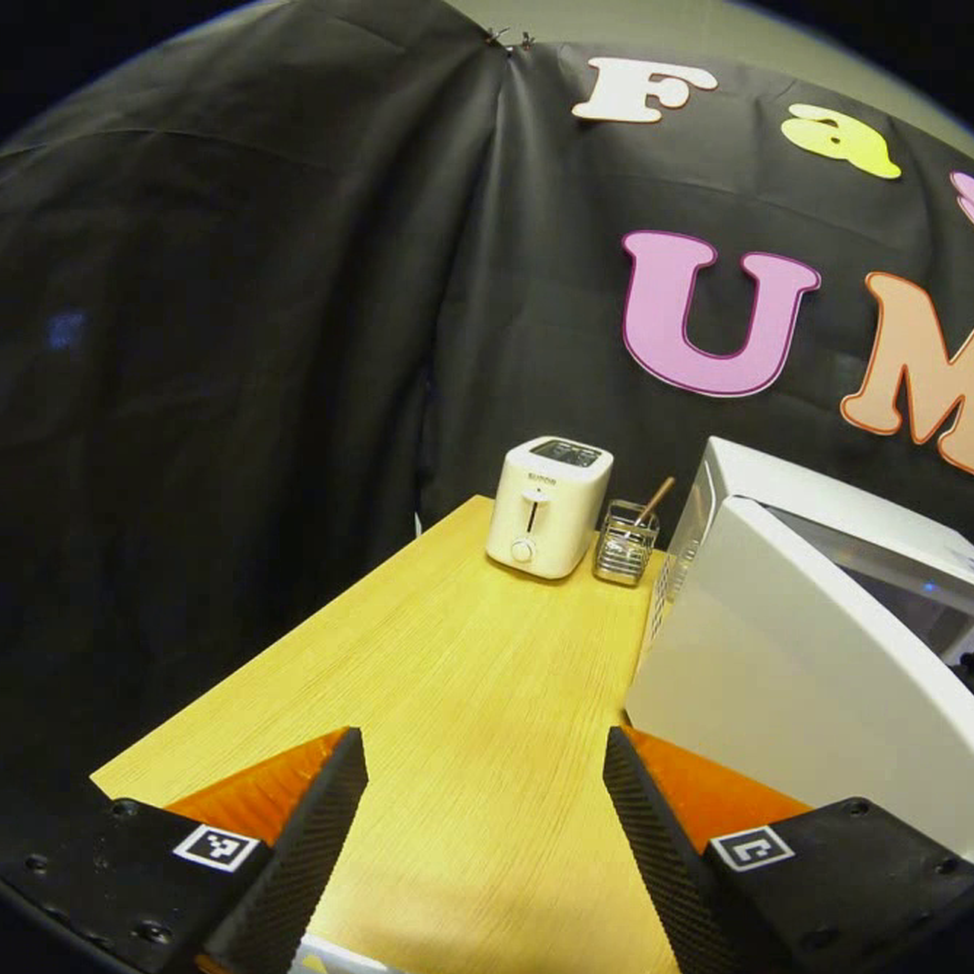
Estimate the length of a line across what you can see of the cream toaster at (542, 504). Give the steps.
Physical size ≈ 13.3 cm
Edges: (497, 492), (595, 520)
Apparent size = √((595 − 497)² + (520 − 492)²) = 102 px
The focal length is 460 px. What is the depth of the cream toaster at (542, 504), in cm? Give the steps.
Depth = focal length × physical size / apparent size = 460 × 13.3 / 102 = 60.0 cm
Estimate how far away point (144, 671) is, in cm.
45.8
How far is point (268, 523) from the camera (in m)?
0.600
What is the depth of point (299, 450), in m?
0.613
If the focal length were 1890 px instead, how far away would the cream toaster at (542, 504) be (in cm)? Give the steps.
Depth = focal length × physical size / apparent size = 1890 × 13.3 / 102 = 246.4 cm
